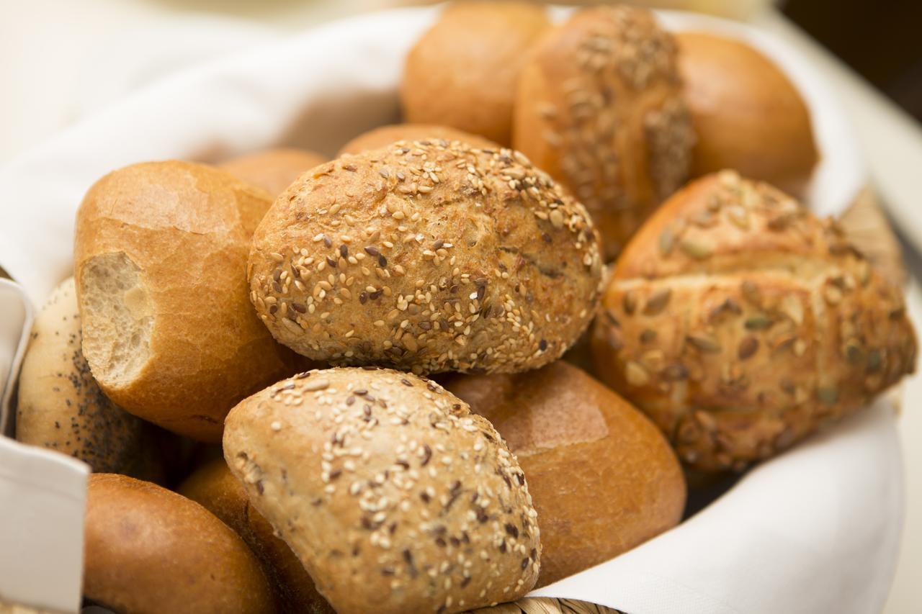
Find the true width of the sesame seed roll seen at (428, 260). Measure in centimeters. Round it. roughly 7 centimeters
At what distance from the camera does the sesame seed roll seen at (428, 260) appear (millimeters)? 336 millimeters or so.
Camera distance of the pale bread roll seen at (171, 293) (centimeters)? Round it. It's roughly 34 centimeters from the lens.
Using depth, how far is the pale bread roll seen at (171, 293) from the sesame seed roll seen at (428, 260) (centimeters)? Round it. It comes to 7 centimeters.
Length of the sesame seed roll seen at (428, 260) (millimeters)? Roughly 99 millimeters.
